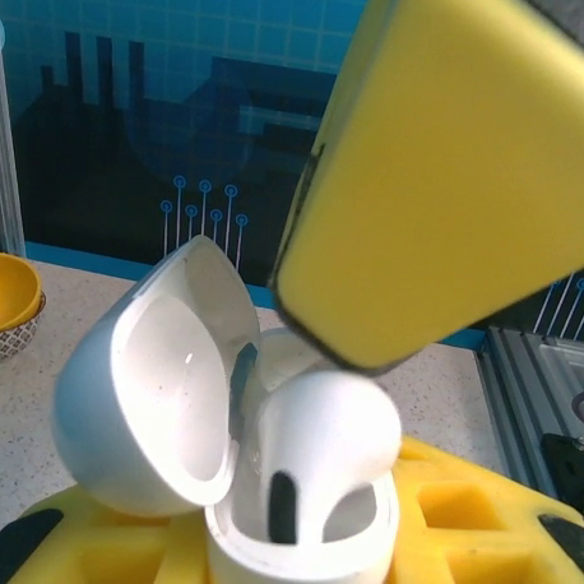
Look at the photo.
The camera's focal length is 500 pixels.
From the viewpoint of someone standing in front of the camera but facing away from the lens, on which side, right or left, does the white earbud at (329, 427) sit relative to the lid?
Right.
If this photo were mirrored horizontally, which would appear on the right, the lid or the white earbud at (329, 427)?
The lid.
